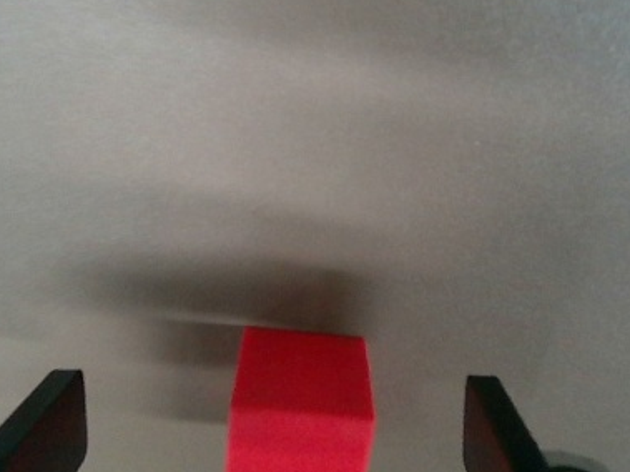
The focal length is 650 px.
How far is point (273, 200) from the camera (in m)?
0.167
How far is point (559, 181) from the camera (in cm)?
16.5
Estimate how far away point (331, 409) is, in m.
0.153
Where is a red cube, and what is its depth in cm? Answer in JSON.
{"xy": [303, 444], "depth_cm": 15.1}
